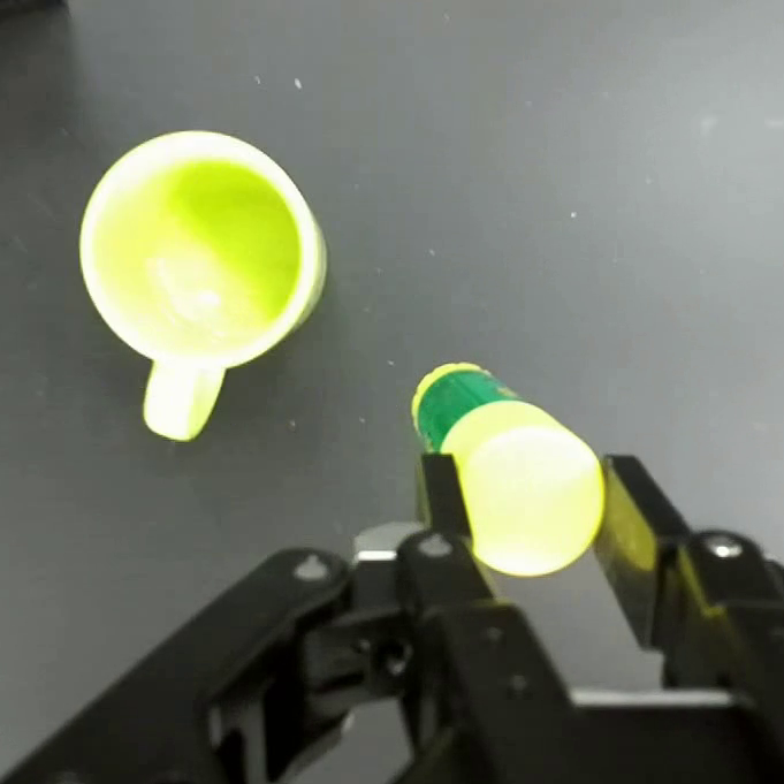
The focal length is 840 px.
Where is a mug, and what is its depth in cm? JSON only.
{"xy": [200, 234], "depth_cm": 39.8}
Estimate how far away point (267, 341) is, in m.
0.320
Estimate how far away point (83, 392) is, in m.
0.419
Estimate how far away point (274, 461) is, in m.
0.425
